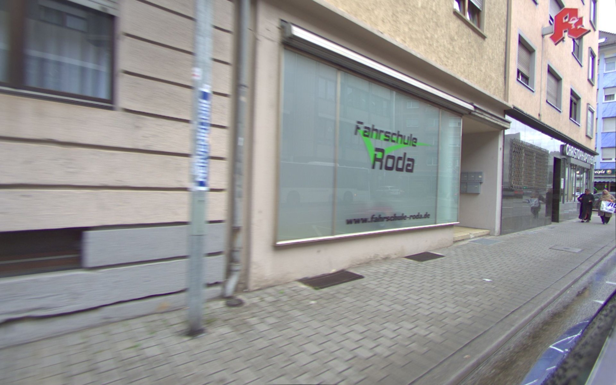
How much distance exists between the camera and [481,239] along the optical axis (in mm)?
8539

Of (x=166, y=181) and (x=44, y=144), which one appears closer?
(x=44, y=144)

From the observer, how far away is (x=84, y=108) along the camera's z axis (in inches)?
113

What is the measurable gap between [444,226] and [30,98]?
748 cm

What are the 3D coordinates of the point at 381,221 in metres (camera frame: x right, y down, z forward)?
(1.43, 0.58, 5.83)

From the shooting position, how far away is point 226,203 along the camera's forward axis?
3.81 metres

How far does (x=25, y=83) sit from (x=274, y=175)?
266 cm

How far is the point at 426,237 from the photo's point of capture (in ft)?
22.6

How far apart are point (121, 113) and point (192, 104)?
707mm

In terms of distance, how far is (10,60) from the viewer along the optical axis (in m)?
2.80

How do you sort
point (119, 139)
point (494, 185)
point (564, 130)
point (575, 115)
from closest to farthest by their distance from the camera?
point (119, 139), point (494, 185), point (564, 130), point (575, 115)

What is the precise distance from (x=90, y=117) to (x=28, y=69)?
3.09ft

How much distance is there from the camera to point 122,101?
121 inches

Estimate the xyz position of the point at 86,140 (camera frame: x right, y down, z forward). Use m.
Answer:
(-1.97, -0.43, 2.89)

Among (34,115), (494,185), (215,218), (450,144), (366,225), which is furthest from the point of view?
(494,185)

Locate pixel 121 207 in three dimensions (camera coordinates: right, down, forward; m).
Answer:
(-1.76, 0.17, 3.08)

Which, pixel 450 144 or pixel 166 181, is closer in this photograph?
pixel 166 181

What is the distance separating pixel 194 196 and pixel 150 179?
49 cm

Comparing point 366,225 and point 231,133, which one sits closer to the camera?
point 231,133

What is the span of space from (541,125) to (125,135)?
13.8 metres

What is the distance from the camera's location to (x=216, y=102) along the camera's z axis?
12.0ft

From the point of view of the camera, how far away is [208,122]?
3.04 metres

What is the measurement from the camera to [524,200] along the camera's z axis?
427 inches
